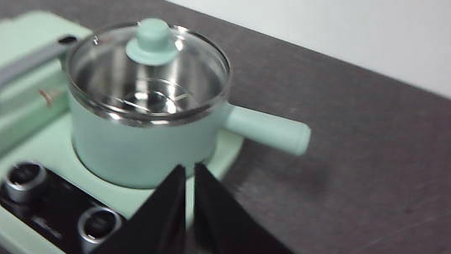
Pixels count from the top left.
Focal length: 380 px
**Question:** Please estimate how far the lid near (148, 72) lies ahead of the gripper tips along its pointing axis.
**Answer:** 28.2 centimetres

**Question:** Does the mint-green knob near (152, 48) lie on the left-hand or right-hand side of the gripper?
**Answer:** left

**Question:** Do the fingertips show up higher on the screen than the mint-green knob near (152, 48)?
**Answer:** no

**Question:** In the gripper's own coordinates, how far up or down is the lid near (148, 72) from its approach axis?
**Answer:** 6.2 centimetres down

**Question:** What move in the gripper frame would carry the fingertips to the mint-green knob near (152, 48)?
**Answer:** 3.3 centimetres to the left, 2.0 centimetres down and 22.7 centimetres forward

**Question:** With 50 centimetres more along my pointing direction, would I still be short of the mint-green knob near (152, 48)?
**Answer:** no

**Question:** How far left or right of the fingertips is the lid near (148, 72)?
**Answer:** 4.2 centimetres to the left

